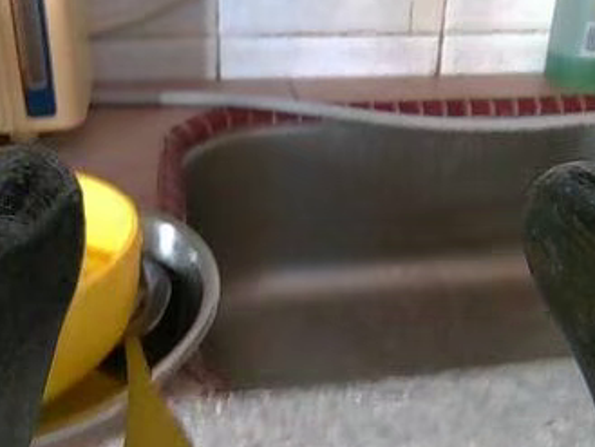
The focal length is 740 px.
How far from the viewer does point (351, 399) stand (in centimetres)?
22.5

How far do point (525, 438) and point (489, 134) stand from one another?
37.1 cm

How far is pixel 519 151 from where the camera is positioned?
1.839ft

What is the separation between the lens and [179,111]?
524 millimetres

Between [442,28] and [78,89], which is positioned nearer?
[78,89]

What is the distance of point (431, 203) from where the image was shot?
0.575 m

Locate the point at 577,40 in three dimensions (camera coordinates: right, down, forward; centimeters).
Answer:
(22.2, -14.6, 57.5)

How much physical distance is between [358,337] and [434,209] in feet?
0.383

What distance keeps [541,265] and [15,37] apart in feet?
1.202

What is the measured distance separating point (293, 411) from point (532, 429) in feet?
0.224

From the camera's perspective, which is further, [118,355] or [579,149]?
[579,149]

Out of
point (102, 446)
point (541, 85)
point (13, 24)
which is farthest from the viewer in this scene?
point (541, 85)

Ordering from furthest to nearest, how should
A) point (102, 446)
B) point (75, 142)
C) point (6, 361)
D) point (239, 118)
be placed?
point (239, 118)
point (75, 142)
point (102, 446)
point (6, 361)

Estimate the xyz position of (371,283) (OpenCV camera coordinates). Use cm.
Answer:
(5.9, 4.6, 58.9)

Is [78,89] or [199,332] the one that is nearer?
[199,332]

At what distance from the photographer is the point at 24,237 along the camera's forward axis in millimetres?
78

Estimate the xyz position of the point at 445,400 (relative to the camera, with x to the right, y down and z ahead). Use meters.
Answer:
(0.044, 0.053, 0.225)

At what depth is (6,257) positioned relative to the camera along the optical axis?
7.3cm

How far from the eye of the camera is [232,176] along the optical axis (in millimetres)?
520

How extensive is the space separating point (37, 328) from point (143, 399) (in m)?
0.132

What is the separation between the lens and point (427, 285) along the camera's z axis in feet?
1.956

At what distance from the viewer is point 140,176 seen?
42.7cm

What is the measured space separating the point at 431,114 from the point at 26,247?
499 millimetres
